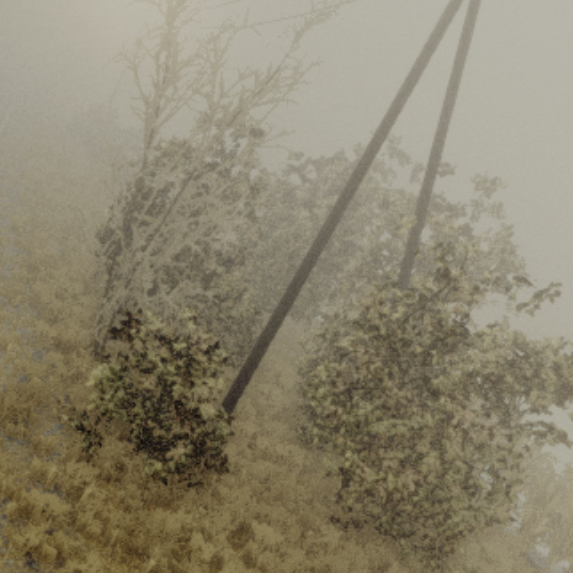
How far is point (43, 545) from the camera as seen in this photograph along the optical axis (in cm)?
699

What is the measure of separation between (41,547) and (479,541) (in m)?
9.39

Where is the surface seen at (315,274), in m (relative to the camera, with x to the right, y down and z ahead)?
(0.95, -0.38, 18.56)

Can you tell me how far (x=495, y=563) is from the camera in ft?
38.6

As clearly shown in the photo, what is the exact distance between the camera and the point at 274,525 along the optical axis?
9.28 metres

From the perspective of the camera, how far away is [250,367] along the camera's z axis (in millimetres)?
11908

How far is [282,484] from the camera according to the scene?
1096cm

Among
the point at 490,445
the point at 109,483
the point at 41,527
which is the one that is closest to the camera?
the point at 41,527

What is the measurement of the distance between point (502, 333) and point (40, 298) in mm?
10676

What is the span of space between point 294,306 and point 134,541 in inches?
435

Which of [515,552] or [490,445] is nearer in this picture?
[490,445]

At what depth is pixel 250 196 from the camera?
13187 millimetres

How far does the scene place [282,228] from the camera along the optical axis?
18.2 metres

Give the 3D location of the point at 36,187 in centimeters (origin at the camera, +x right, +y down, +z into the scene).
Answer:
(-1053, -416, 2376)

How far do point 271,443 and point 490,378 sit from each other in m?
4.99

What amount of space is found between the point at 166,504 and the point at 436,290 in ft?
18.4

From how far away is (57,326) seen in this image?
12.5 meters

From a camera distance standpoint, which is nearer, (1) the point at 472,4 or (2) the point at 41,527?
(2) the point at 41,527

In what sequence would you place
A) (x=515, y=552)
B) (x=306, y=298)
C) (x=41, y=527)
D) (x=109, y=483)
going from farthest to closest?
(x=306, y=298) → (x=515, y=552) → (x=109, y=483) → (x=41, y=527)

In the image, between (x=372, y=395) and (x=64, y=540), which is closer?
(x=64, y=540)

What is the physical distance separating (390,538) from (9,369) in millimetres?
7690

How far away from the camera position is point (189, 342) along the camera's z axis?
30.1ft
